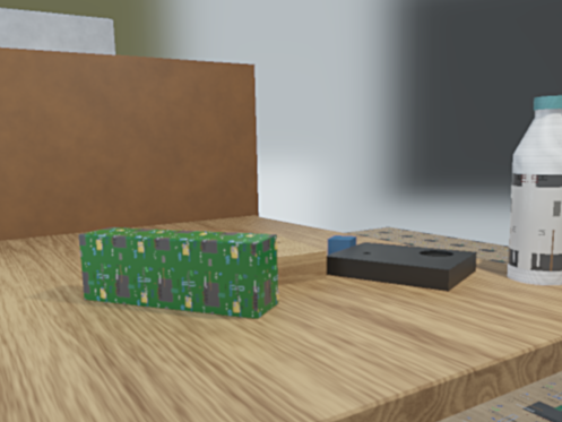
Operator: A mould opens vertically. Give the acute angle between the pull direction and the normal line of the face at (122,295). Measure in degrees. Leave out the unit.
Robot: 90
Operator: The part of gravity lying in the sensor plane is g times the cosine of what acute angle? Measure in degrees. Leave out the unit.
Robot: 7
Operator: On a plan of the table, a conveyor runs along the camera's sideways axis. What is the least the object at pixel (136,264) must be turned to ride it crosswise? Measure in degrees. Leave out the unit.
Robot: 68
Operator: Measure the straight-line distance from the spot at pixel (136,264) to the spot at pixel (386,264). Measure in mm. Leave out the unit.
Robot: 268
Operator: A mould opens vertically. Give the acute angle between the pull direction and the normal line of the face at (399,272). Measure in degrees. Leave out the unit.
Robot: 90
